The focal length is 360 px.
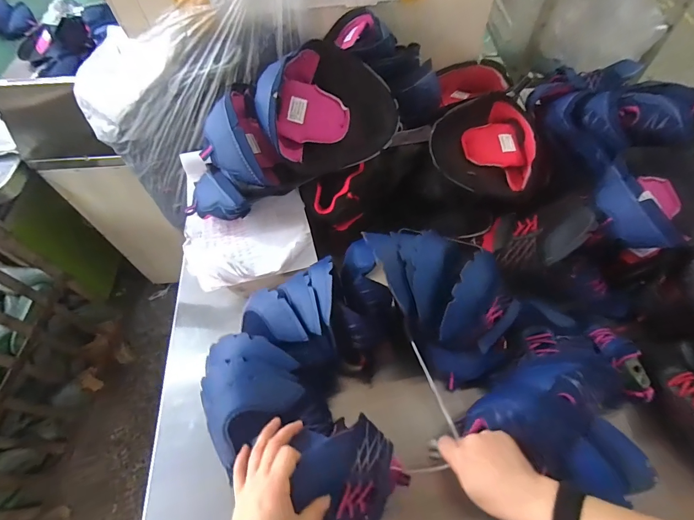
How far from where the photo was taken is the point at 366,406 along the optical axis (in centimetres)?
60.4

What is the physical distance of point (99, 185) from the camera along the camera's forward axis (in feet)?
3.36

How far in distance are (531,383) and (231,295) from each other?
1.659 feet

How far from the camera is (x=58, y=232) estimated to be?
50.10 inches

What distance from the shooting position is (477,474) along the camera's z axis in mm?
369

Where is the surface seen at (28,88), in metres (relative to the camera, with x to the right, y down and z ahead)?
(-0.742, -0.398, 0.828)

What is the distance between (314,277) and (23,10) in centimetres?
173.1

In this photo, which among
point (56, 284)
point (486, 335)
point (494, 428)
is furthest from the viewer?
point (56, 284)

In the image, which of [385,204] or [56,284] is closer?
[385,204]

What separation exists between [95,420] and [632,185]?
4.965ft

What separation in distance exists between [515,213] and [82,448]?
138.1 centimetres

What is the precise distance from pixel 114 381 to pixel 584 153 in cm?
154.5

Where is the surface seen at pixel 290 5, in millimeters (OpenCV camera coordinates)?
(-91, -410, 574)

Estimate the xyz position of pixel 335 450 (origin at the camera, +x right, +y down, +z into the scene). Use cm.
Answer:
(-1.3, 21.6, 40.2)

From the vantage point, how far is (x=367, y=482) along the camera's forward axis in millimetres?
406

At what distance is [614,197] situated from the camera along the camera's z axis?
1.766 feet

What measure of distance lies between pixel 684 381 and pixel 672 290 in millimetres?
134

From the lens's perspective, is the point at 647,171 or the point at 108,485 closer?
the point at 647,171

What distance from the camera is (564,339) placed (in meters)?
0.53

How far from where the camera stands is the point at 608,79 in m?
0.71

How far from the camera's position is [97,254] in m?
1.39

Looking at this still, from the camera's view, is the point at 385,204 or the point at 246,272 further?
the point at 385,204

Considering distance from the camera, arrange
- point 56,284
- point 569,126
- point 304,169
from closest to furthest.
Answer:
point 304,169 < point 569,126 < point 56,284
